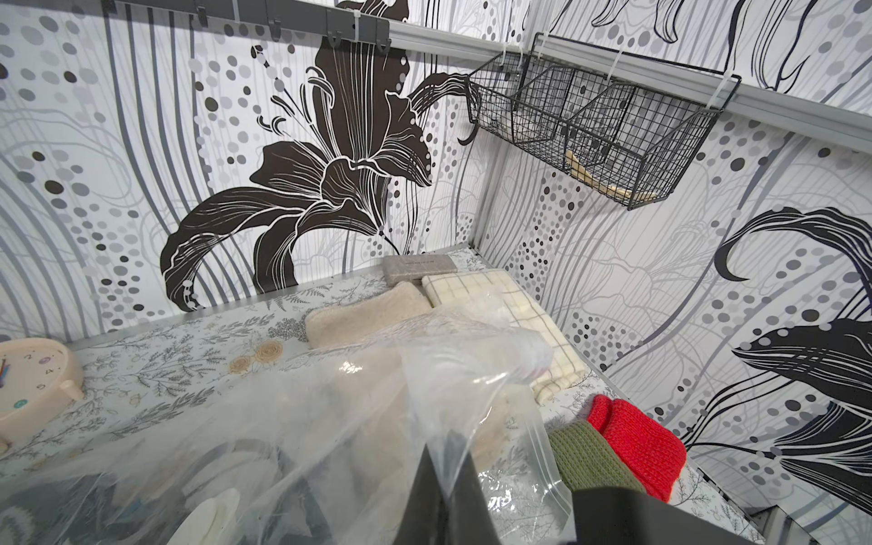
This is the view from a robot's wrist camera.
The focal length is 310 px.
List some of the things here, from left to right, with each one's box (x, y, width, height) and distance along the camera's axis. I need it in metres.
beige folded towel: [305, 282, 127, 67]; 0.502 m
gray box: [383, 254, 74, 33]; 0.654 m
beige checkered towel: [422, 269, 167, 135]; 0.542 m
red knitted cloth: [588, 395, 98, 107]; 0.443 m

